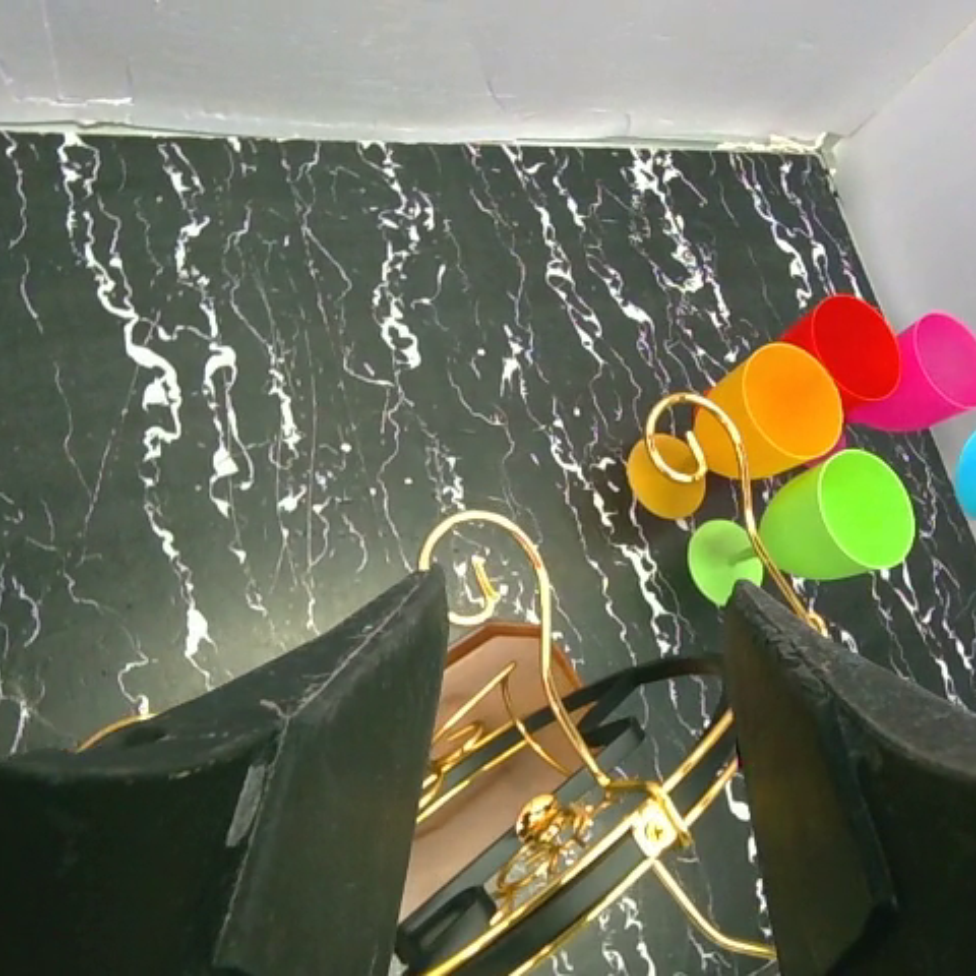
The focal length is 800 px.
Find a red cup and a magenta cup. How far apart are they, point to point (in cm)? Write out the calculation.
Red cup: pixel (842, 334), depth ≈ 60.2 cm
Magenta cup: pixel (946, 377), depth ≈ 63.4 cm
Difference across the image ≈ 9.7 cm
Depth difference = 63.4 - 60.2 = 3.2 cm
Distance = √(difference across the image² + depth difference²) = √(9.7² + 3.2²) = 10.2 cm
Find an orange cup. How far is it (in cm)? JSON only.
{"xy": [779, 397], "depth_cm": 55.2}
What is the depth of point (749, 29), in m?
0.708
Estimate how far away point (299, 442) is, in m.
0.546
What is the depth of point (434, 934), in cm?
27.7
